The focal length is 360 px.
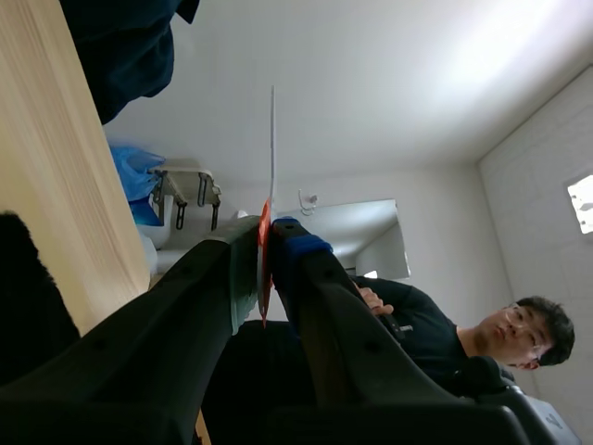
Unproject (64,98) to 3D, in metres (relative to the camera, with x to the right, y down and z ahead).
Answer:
(-0.282, -0.144, 0.425)

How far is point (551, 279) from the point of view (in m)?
2.170

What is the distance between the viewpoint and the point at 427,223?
2716mm

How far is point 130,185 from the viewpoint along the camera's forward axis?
1.918 m

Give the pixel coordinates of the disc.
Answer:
(273, 139)

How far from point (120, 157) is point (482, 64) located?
5.988 feet

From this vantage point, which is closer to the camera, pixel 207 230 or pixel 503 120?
pixel 503 120

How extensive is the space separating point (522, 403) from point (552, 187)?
175.7 cm

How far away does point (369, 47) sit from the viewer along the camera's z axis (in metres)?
1.482

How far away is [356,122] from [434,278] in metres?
1.321

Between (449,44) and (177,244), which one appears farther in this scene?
(177,244)

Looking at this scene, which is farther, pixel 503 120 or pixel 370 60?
pixel 503 120

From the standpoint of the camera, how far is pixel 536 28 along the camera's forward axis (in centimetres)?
145.3

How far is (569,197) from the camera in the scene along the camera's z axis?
6.374 feet

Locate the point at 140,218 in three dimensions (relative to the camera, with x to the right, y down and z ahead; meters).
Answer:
(-0.968, -0.012, 2.158)

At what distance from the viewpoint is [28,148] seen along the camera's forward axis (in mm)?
353

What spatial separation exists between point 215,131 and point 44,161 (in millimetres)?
1679

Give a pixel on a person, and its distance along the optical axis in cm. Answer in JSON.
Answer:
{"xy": [463, 338], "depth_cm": 107.5}

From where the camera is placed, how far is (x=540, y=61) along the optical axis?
1.656 m
